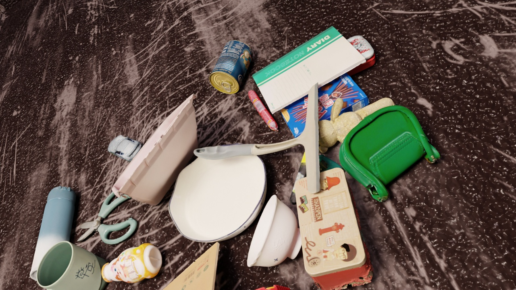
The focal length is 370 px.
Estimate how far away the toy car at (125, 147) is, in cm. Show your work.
Opposite edges: (111, 141), (137, 153)
True size: about 7.2 cm
Size in the image = sqrt((137 - 111)^2 + (153 - 141)^2) = 29 px
Depth = focal length * true size / size in the image = 370 * 7.2 / 29 = 91.9 cm
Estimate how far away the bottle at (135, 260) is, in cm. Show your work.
Opposite edges: (101, 274), (161, 256)
True size: about 11.7 cm
Size in the image = sqrt((161 - 101)^2 + (274 - 256)^2) = 63 px
Depth = focal length * true size / size in the image = 370 * 11.7 / 63 = 68.7 cm
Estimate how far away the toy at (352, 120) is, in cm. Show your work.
Opposite edges: (318, 149), (390, 98)
True size: about 16.0 cm
Size in the image = sqrt((390 - 318)^2 + (149 - 98)^2) = 88 px
Depth = focal length * true size / size in the image = 370 * 16.0 / 88 = 67.3 cm
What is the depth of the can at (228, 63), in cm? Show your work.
Opposite edges: (244, 43), (220, 91)
True size: about 13.1 cm
Size in the image = sqrt((244 - 220)^2 + (91 - 43)^2) = 54 px
Depth = focal length * true size / size in the image = 370 * 13.1 / 54 = 89.8 cm
